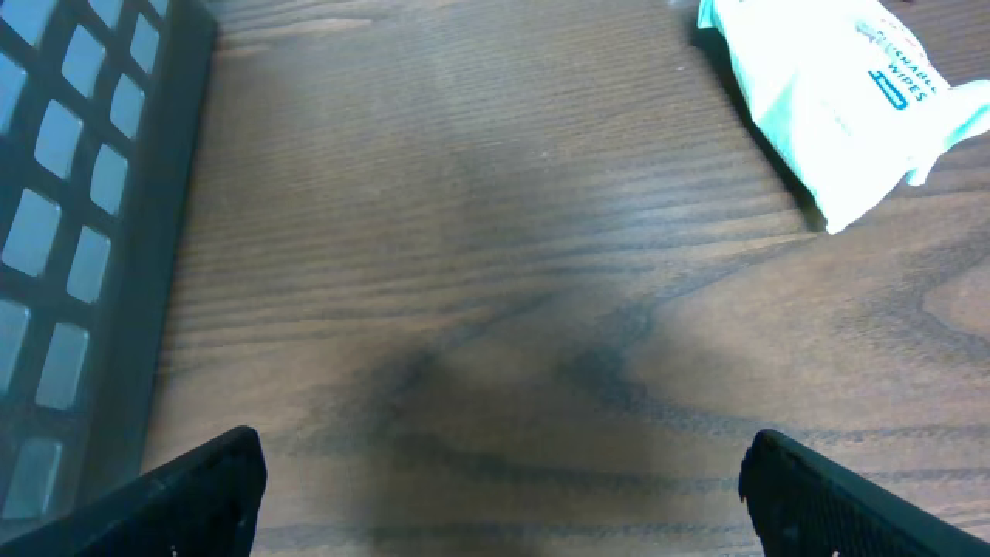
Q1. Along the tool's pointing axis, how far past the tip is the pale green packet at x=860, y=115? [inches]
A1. 4.8 in

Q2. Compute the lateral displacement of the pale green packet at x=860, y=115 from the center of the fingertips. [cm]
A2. 13.5 cm right

